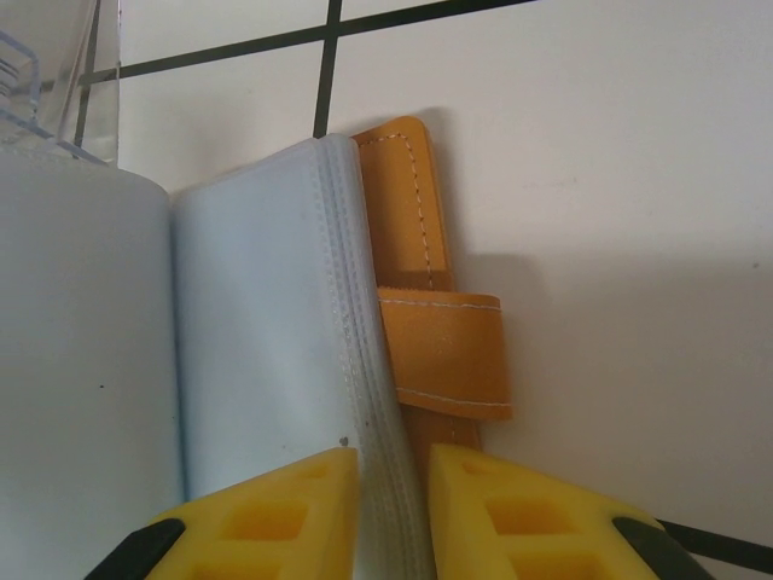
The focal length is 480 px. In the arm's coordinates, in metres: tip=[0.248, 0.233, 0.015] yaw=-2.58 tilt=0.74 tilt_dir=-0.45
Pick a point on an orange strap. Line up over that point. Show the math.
Orange strap: pixel (447, 351)
Spot straight below the gripper: (396, 471)
Error right in the image ≈ 0.014 m
Error up in the image ≈ 0.023 m
Image right, in the arm's axes = (cos(yaw), sin(yaw)) = (cos(-2.58), sin(-2.58)) = (-0.846, -0.533)
Image up, in the arm's axes = (-sin(yaw), cos(yaw)) = (0.533, -0.846)
Move = error right × image right + error up × image up = 0.014 × (-0.846, -0.533) + 0.023 × (0.533, -0.846) = (0.000, -0.027) m
Goal = tip + move = (0.248, 0.233) + (0.000, -0.027) = (0.248, 0.206) m
Distance to move = √(0.000² + (-0.027)²) = 0.027 m
Already lined up (within 0.02 m)? 0.027 ≥ 0.02, so no
